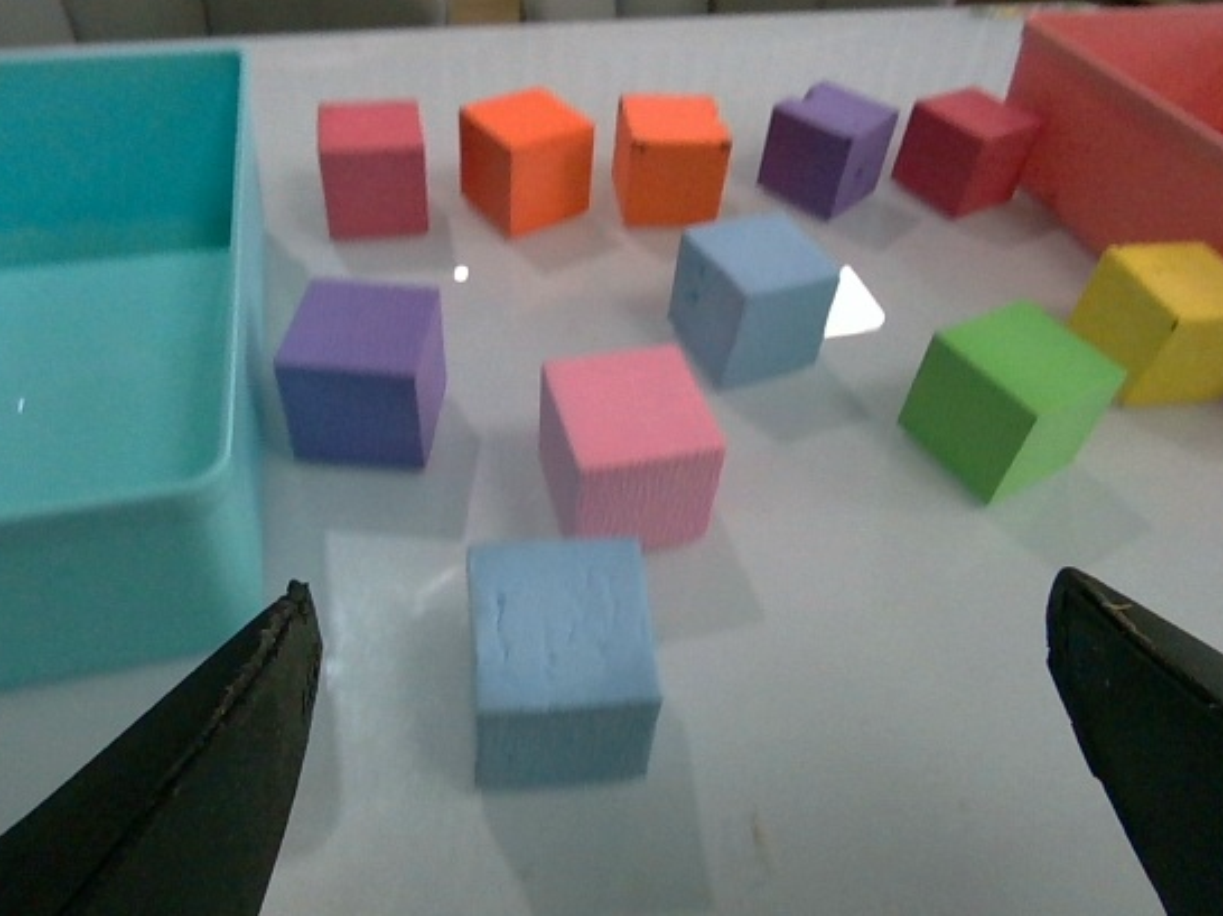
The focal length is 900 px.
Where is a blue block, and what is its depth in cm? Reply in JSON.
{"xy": [753, 296], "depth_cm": 41.2}
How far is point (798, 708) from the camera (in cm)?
32.8
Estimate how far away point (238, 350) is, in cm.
30.9
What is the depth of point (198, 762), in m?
0.074
